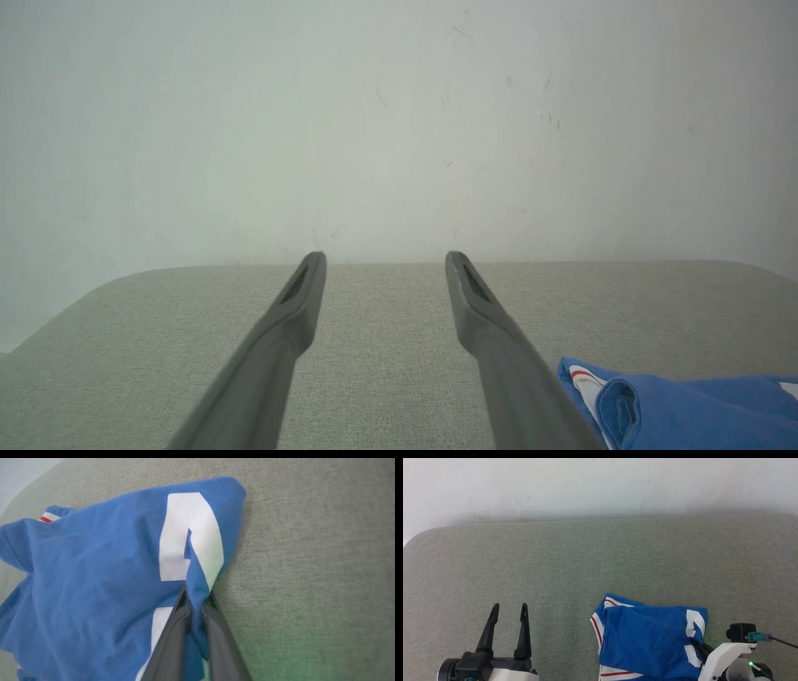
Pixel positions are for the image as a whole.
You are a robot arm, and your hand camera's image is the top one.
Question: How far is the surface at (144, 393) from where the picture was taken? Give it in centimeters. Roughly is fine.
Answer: 24

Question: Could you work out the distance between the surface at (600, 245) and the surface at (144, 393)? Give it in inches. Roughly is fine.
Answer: 29

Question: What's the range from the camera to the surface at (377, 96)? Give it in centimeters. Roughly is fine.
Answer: 49

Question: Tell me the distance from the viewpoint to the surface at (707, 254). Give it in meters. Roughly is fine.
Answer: 0.64

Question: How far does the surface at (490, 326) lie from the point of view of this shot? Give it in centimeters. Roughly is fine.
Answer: 7

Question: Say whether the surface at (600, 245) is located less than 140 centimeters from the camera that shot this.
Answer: yep

